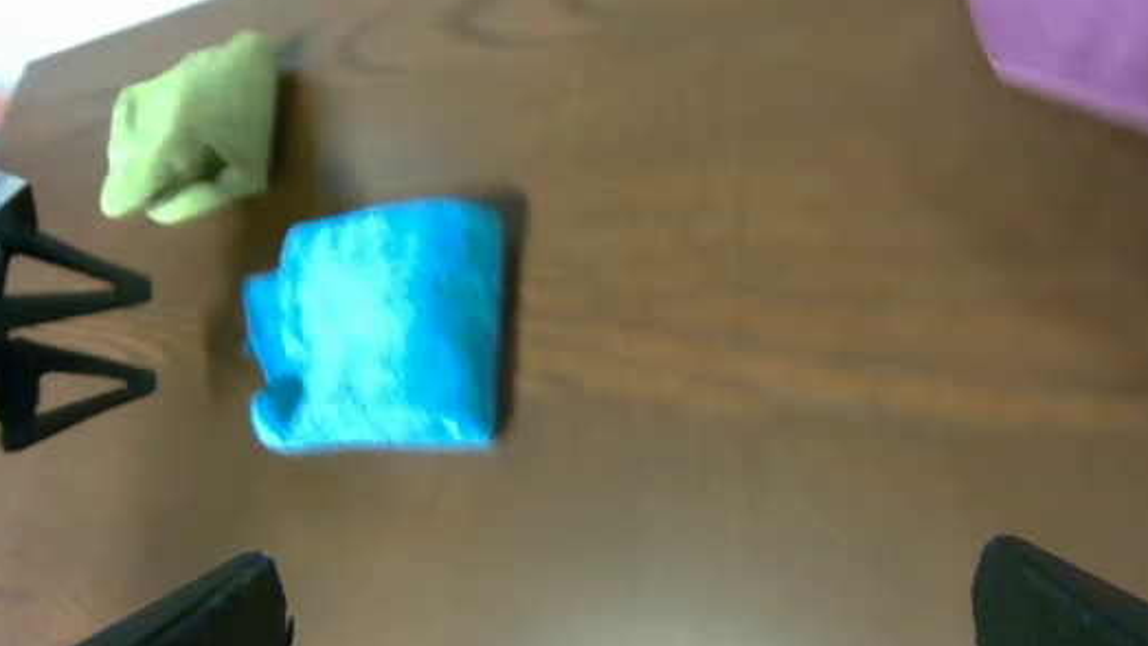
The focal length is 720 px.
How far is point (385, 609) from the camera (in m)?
0.359
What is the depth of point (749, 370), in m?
0.305
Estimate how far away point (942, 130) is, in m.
0.295
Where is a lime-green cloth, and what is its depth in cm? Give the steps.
Location: (192, 119)
Opposite edges: (181, 220), (197, 52)
Size in pixels = √((197 − 181)² + (220 − 52)²) = 169 px
Actual size ≈ 12.7 cm
Distance from the camera = focal length × actual size ÷ size in pixels = 720 × 12.7 ÷ 169 = 54.1 cm
